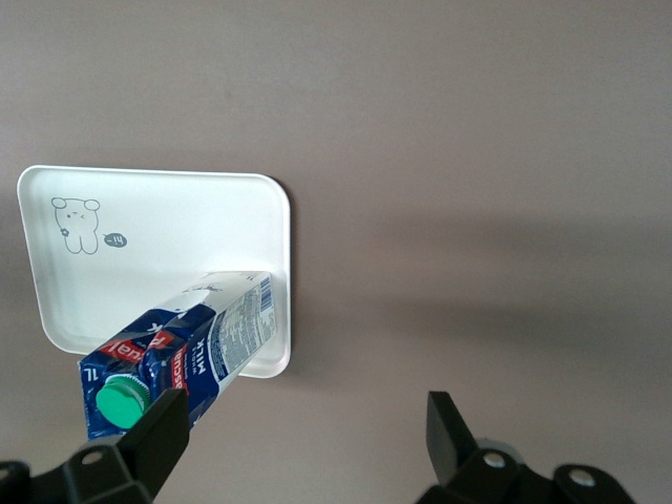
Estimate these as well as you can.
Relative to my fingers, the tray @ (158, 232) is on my left.
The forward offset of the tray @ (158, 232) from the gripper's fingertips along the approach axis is 28 cm.
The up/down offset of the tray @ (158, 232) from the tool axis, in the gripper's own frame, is 5 cm up.
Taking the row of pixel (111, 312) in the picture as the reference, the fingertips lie below it.
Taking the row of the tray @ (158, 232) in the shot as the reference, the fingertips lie below it.
